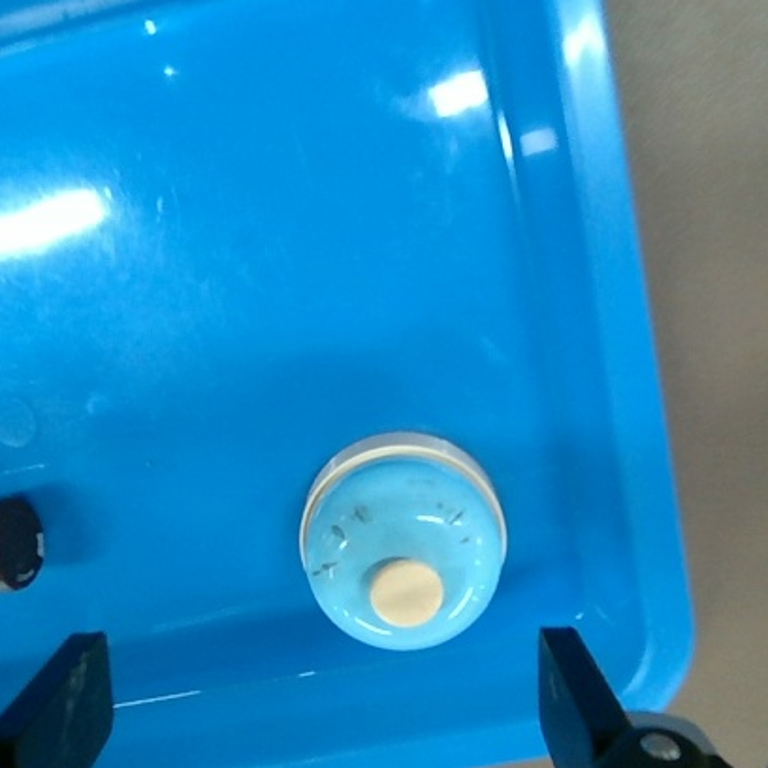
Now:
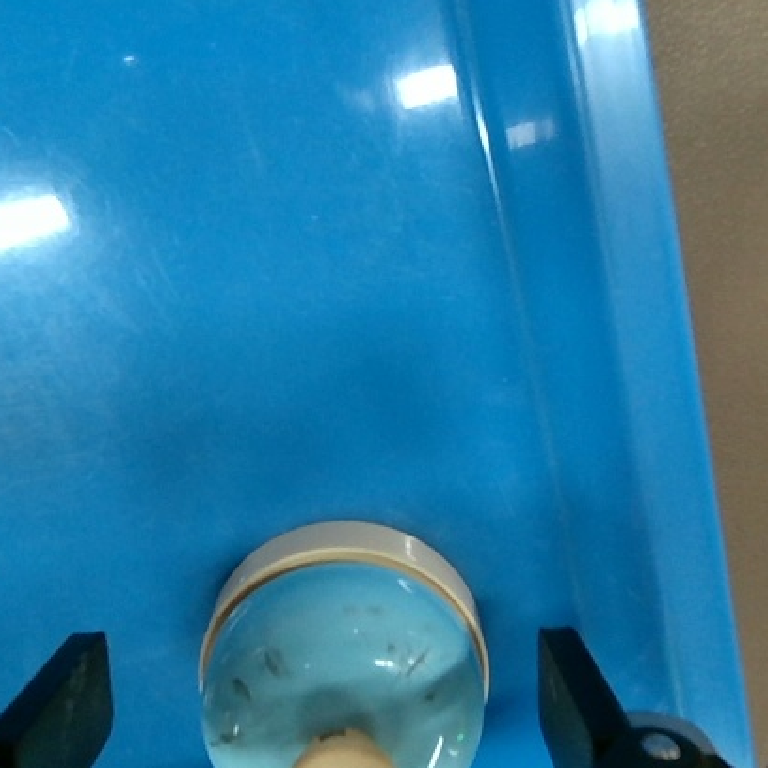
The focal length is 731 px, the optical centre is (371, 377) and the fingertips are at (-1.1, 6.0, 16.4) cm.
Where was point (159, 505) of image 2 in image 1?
[273, 418]
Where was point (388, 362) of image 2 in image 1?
[436, 319]
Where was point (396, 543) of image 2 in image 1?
[439, 445]
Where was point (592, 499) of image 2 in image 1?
[581, 441]
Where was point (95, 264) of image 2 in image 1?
[228, 242]
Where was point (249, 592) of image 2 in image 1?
[338, 475]
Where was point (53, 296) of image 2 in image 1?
[202, 265]
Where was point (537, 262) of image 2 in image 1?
[542, 239]
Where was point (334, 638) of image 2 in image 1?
[400, 499]
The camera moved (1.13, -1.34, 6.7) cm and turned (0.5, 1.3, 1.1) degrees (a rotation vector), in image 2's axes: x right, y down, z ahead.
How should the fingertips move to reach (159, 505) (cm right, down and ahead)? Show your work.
Match in image 1: (273, 418)
Lens distortion: small
Corrected for the turn = (273, 418) rotated by (-0.5, -1.3, -1.1) degrees = (257, 427)
Parallax in x = 257 - 159 = 98 px
Pixels from centre = 257 - 371 = -114 px
Depth = (focal length · move right - pixels from centre · move ahead) / parallax = (731 · 1.13 - (-114) · 6.7) / 98 = (826.03 - (-763.8)) / 98 = 1589.83 / 98 = 16.2 cm
Right of the camera = (x - centre x) · depth / focal length = (159 - 371) · 16.2 / 731 = -4.7 cm
Down from the camera = (y - centre y) · depth / focal length = (505 - 377) · 16.2 / 731 = 2.8 cm
From the fingertips = (right, down, depth) - fingertips = (-4.7, 2.8, 16.2) - (-1.1, 6.0, 16.4) = (-3.6, -3.2, -0.2) cm
Between the fingers? no
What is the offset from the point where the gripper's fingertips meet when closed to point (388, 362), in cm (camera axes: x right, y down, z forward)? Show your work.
Match in image 1: (436, 319)
Lens distortion: small
Corrected for the turn = (436, 319) rotated by (-0.5, -1.3, -1.1) degrees = (418, 324)
Parallax in y = 324 - 362 = -38 px
Pixels from centre = 324 - 377 = -53 px
Depth = (focal length · move down - pixels from centre · move ahead) / parallax = (731 · (-1.34) - (-53) · 6.7) / (-38) = (-979.54 - (-355.1)) / (-38) = -624.44 / (-38) = 16.4 cm
Right of the camera = (x - centre x) · depth / focal length = (388 - 371) · 16.4 / 731 = 0.4 cm
Down from the camera = (y - centre y) · depth / focal length = (362 - 377) · 16.4 / 731 = -0.3 cm
From the fingertips = (right, down, depth) - fingertips = (0.4, -0.3, 16.4) - (-1.1, 6.0, 16.4) = (1.5, -6.3, 0.0) cm
Between the fingers? no
